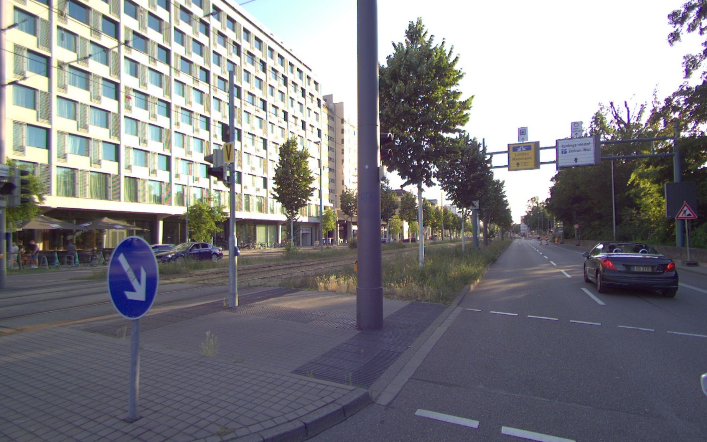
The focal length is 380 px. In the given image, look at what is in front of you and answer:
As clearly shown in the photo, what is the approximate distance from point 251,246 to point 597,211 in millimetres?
45380

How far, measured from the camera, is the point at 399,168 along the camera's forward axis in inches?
434

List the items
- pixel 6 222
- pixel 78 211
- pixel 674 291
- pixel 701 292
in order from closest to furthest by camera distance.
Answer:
pixel 674 291, pixel 701 292, pixel 6 222, pixel 78 211

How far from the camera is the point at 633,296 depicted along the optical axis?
9.46m

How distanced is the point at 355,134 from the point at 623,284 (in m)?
8.15

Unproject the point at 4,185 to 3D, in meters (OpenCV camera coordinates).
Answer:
(-10.18, -0.98, 11.05)

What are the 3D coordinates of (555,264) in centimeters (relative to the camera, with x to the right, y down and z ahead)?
(987, 203, 1841)

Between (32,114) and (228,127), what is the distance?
3221 cm

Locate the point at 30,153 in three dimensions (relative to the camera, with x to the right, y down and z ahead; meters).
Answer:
(-25.11, -5.02, 29.40)

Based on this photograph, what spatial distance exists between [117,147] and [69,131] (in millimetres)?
4060

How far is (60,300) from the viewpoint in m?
8.30

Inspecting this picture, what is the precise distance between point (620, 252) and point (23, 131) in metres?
38.3

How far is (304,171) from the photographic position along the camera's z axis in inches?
978

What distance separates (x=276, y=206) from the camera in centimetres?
5953

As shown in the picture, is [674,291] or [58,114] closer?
[674,291]

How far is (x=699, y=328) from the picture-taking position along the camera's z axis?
20.5 ft

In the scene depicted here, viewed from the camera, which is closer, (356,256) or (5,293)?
(356,256)

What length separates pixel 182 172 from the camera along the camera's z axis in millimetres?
42860

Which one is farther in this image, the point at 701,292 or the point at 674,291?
the point at 701,292

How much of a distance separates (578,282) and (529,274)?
2.19 m

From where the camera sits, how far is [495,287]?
35.6 ft

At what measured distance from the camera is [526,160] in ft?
79.2

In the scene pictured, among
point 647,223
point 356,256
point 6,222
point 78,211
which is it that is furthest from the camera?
point 78,211
